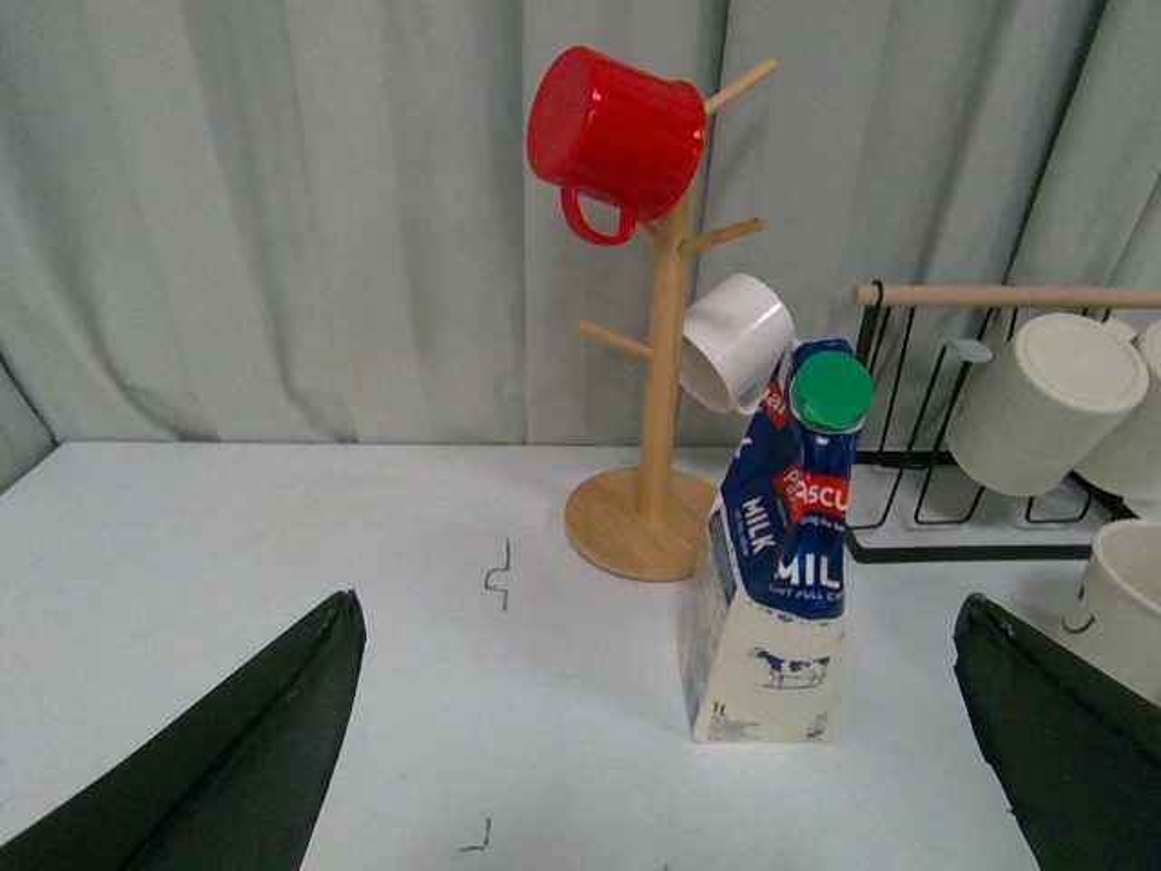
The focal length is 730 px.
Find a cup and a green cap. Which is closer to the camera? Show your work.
Cup: pixel (739, 327), depth ≈ 46.0 cm
Green cap: pixel (831, 391), depth ≈ 28.1 cm
Comparison: 28.1 < 46.0
Answer: green cap
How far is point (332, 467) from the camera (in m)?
0.60
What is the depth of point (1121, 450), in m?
0.46
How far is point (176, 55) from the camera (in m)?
0.43
